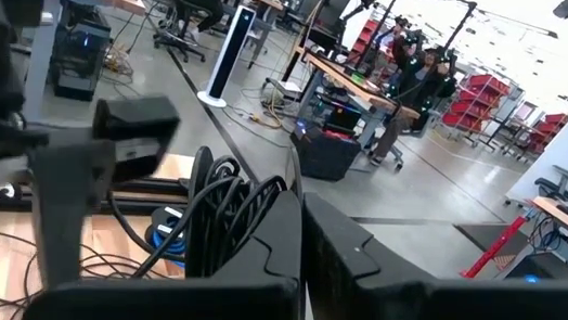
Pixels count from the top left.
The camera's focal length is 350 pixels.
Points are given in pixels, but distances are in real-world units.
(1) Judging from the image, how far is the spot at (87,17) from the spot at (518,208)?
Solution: I get 549.3 centimeters.
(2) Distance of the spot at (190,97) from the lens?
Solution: Looks like 323.3 centimeters.
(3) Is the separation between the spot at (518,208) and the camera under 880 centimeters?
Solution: yes
